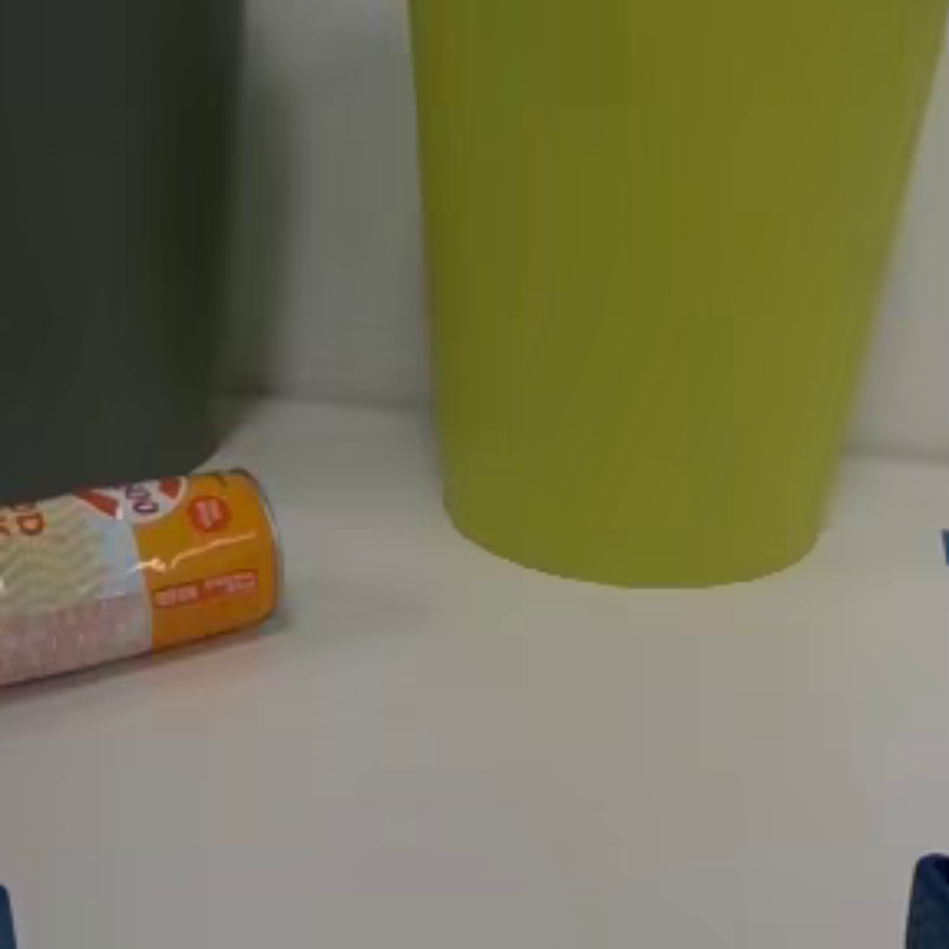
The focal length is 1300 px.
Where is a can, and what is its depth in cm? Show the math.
Position in the image: (21, 590)
Opposite edges: (31, 503), (68, 668)
Apparent span = sqrt((68 - 31)^2 + (668 - 503)^2) = 169 px
Physical span ≈ 5.1 cm
Distance = focal length * physical span / apparent span = 1300 * 5.1 / 169 = 39.2 cm
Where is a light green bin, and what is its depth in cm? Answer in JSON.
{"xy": [659, 209], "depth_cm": 41.5}
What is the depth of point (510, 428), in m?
0.475
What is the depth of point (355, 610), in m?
0.455
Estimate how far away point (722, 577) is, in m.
0.484
